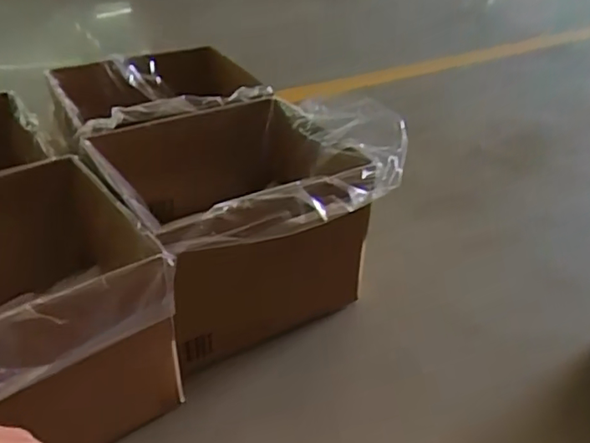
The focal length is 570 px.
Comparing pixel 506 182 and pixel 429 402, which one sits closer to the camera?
pixel 429 402

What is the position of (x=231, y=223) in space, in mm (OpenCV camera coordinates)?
(-92, 3, 814)

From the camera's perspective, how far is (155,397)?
0.850m

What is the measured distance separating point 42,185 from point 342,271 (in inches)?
20.31

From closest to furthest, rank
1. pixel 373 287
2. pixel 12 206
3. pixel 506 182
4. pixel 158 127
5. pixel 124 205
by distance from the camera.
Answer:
pixel 124 205, pixel 12 206, pixel 158 127, pixel 373 287, pixel 506 182

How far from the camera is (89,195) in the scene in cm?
91.5

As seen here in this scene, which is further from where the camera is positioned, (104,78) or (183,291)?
(104,78)

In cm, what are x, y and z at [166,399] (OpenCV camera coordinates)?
(-19.7, 27.3, 87.3)

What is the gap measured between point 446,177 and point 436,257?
0.289 meters

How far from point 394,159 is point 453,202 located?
1.603 feet

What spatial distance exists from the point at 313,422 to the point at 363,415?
9.1 cm

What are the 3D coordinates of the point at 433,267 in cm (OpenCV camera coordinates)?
(28.9, 9.7, 118.8)

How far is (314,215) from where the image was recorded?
32.91 inches

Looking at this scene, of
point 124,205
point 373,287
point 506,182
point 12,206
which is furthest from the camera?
point 506,182

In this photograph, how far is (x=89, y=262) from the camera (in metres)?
0.974

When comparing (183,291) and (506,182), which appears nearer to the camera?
(183,291)

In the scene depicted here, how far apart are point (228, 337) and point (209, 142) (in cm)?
36.9

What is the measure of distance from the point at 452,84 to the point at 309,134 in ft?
2.994

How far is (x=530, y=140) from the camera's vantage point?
4.918 feet

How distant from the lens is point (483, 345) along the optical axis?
105.2cm

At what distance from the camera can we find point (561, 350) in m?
1.011

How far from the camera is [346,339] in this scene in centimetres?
103.7

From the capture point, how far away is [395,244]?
1239 mm
